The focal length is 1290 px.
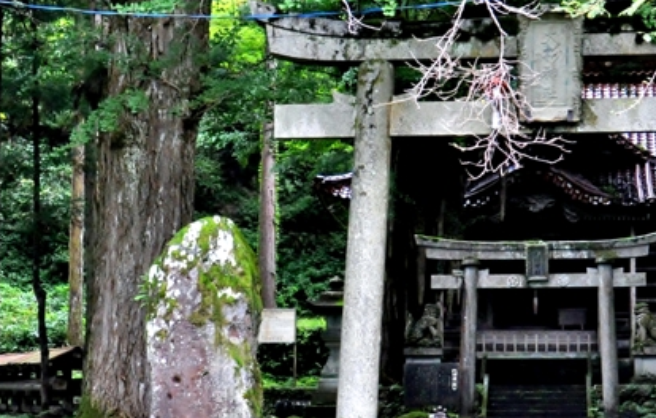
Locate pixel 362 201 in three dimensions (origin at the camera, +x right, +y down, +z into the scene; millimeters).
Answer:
(370, -76, 14115)

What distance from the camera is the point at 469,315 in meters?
23.4

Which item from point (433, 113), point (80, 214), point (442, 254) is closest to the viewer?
point (433, 113)

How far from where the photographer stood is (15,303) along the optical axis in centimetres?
3551

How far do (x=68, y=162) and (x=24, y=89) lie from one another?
9266mm

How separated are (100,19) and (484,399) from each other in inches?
487

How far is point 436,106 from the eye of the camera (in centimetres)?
1420

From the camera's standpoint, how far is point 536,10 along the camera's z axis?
13.4 meters

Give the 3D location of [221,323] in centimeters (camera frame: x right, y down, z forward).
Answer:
(-97, 104, 1159)

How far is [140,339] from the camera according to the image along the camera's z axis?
1441 cm

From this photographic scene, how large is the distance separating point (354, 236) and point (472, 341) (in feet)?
32.6

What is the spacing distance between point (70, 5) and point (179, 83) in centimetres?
662

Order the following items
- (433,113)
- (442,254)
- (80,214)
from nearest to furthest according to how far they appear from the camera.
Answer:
(433,113)
(442,254)
(80,214)

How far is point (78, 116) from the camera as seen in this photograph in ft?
60.4

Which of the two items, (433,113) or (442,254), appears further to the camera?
(442,254)

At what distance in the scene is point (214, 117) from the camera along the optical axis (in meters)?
17.4

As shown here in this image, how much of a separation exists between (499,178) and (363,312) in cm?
1314

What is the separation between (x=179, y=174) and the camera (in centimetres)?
1449

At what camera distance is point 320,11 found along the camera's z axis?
14294 millimetres

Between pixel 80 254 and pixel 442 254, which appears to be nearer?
pixel 442 254

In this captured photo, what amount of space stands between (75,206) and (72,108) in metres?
8.69

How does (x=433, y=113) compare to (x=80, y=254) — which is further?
(x=80, y=254)

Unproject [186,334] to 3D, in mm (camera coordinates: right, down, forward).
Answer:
(-1286, 1142, 11592)
